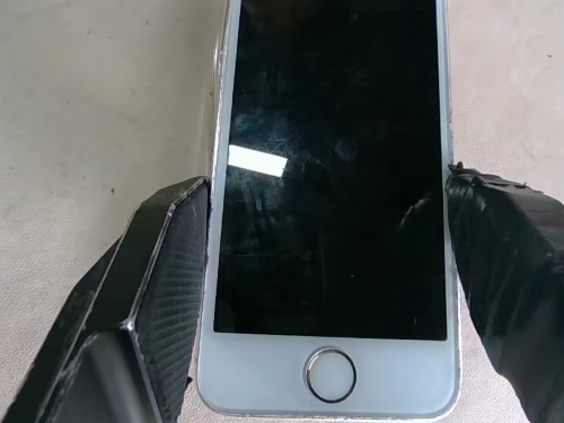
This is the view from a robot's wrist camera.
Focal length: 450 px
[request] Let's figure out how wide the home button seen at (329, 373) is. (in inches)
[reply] 0.4in
